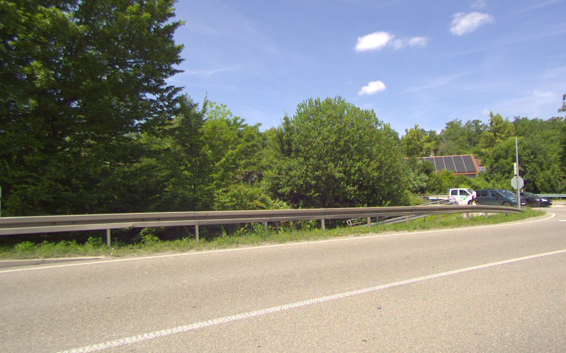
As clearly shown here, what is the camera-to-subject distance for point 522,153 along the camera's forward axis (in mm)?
57758

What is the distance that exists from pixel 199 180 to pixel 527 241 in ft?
32.7

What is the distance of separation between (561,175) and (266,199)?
46.2m

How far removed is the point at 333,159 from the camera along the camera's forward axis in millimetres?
21178

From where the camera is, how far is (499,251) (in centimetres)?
791

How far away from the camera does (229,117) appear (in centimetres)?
3356

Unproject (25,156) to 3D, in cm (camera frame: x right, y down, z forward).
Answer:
(-647, -48, 878)

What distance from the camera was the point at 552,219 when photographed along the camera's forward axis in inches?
620

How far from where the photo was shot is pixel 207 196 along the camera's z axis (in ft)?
38.0

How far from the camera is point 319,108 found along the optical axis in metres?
22.2

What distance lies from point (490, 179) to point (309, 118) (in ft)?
153

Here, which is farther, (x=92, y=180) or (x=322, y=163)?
(x=322, y=163)

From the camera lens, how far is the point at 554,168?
1912 inches

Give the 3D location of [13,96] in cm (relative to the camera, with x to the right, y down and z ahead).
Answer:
(-623, -178, 812)

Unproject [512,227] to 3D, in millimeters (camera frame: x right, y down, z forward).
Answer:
(7838, 1686, 12376)

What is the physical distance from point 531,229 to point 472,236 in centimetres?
354

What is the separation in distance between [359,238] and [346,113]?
51.1 ft

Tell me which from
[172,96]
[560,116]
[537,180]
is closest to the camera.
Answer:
[172,96]

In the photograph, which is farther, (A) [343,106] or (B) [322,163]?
(A) [343,106]

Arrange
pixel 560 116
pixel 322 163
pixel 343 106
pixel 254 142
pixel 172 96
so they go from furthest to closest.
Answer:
pixel 560 116
pixel 254 142
pixel 343 106
pixel 322 163
pixel 172 96

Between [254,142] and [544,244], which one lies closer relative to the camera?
[544,244]

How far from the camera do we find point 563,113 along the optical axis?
1887 inches

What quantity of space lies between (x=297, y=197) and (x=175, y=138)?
10311 mm
